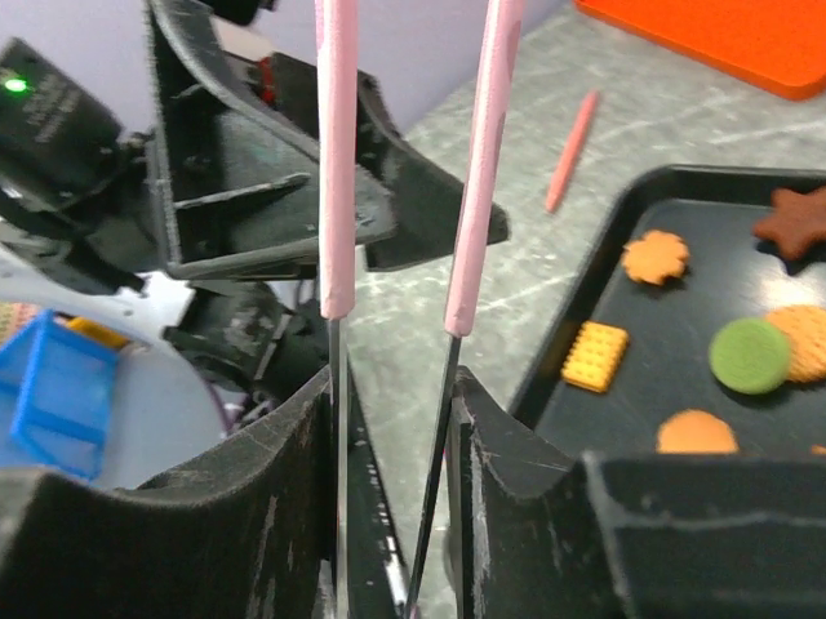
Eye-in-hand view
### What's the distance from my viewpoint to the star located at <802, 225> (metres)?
Roughly 0.349 metres.

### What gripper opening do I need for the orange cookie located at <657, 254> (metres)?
0.045 metres wide.

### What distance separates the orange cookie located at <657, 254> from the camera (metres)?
Somewhere near 0.401 metres.

